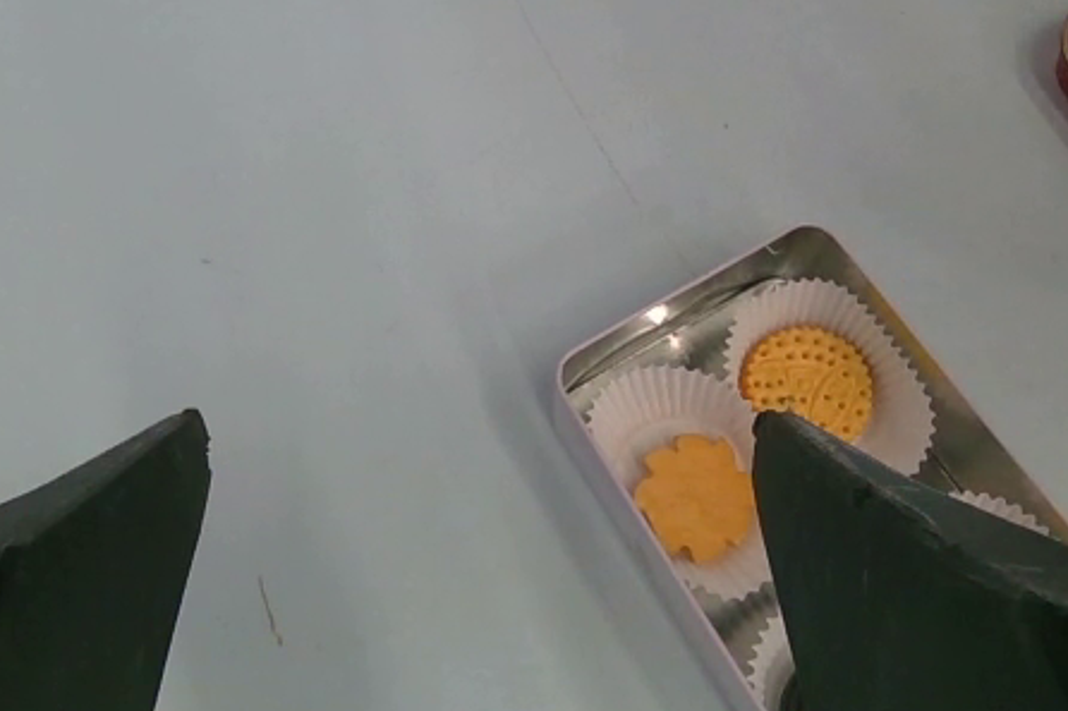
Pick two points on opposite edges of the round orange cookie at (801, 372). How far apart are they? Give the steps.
Physical span ~ 4.7 cm
Endpoints: (749, 353), (873, 398)
Apparent span = sqrt((873 - 749)**2 + (398 - 353)**2) = 132 px
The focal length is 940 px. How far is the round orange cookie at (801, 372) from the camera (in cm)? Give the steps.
Depth = focal length * physical span / apparent span = 940 * 4.7 / 132 = 33.5 cm
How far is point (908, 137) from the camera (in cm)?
39.4
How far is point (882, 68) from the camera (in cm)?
40.7
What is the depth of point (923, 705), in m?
0.091
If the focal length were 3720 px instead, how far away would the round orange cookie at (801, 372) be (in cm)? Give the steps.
Depth = focal length * physical span / apparent span = 3720 * 4.7 / 132 = 132.5 cm
